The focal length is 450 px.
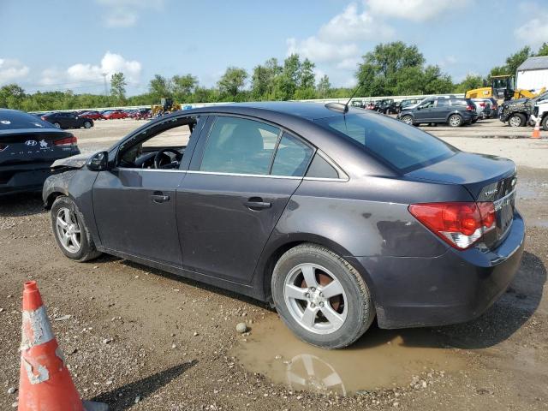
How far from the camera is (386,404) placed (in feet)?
8.23

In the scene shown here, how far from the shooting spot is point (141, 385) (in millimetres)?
2742

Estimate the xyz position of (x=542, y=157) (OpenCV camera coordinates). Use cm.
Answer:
(694, -123, 1155)

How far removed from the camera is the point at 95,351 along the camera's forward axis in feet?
10.4

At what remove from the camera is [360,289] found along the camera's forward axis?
2768 millimetres

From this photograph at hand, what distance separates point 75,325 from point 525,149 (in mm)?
13617

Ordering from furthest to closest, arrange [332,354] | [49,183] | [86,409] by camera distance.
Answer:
[49,183] > [332,354] > [86,409]

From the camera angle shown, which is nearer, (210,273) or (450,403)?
(450,403)

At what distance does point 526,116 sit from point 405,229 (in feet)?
76.9

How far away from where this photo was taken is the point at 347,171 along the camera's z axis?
9.30ft

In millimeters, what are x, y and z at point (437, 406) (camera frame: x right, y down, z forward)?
(904, 1112, 2473)

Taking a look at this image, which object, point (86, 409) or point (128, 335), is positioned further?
point (128, 335)

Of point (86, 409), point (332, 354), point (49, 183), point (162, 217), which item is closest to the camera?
point (86, 409)

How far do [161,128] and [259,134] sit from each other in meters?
1.11

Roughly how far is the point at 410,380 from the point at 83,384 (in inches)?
79.5

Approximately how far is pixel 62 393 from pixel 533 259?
4309 millimetres

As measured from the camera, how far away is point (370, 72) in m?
4.26

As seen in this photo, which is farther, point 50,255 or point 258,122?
point 50,255

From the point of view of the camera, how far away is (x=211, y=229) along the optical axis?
3393 mm

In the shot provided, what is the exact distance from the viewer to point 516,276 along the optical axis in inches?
161

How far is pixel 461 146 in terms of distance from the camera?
1504cm

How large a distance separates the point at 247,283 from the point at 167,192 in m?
1.01

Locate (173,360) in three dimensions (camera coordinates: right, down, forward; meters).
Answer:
(-0.68, 1.05, 3.02)
